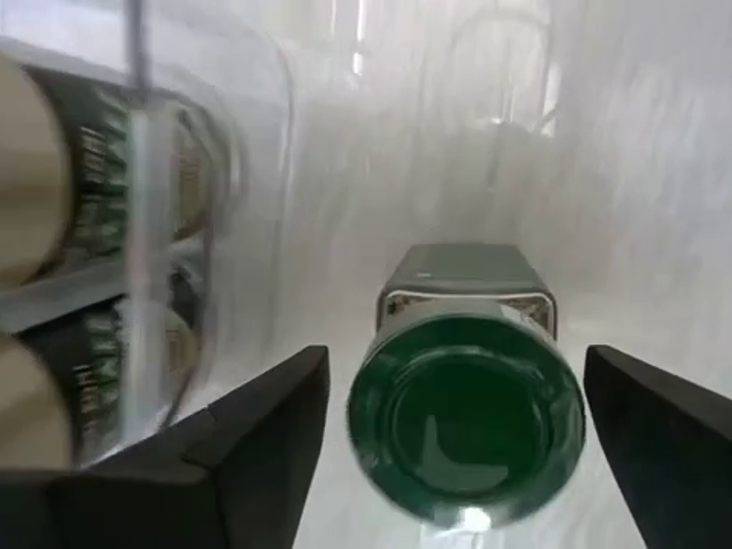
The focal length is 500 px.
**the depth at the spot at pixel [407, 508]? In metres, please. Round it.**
0.10 m.

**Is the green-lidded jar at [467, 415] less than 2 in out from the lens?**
No.

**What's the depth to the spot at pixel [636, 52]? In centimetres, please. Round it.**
16 cm.

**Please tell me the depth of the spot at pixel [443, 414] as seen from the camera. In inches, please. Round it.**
4 in.

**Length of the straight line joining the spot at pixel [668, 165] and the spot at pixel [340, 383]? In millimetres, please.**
153 mm.

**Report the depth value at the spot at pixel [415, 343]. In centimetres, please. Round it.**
9 cm.

